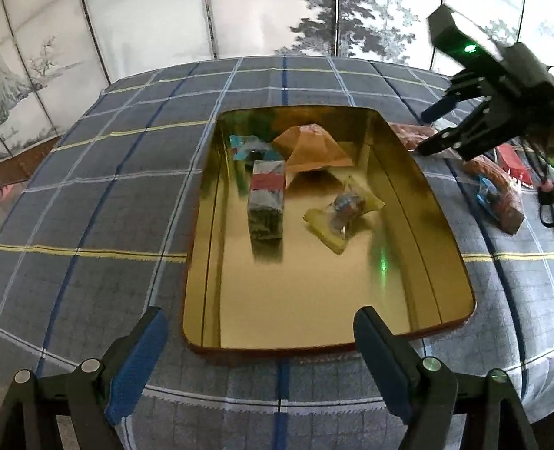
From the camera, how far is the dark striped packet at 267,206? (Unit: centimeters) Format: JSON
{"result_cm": 19.1}
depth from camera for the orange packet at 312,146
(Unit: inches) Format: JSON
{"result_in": 9.7}
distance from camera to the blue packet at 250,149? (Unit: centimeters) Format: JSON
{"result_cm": 25.4}
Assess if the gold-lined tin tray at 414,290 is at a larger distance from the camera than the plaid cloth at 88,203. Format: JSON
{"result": false}
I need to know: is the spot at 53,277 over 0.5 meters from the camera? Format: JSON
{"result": false}
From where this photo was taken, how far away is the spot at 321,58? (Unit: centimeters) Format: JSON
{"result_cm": 53.4}
